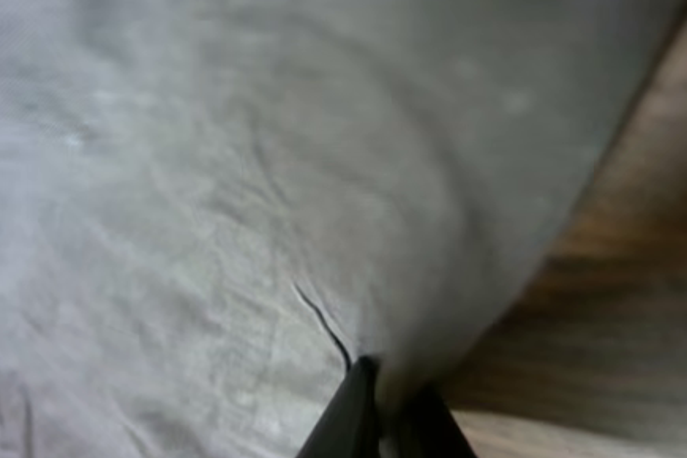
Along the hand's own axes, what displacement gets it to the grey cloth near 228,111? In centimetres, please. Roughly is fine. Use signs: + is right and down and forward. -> [-3, -5, 2]
